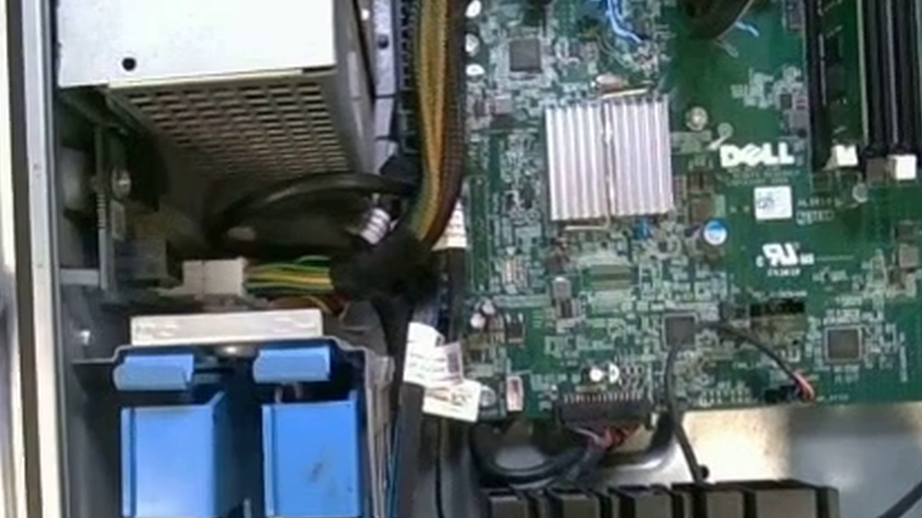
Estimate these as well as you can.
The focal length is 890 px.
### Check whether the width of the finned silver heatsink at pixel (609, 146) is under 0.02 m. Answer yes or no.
No.

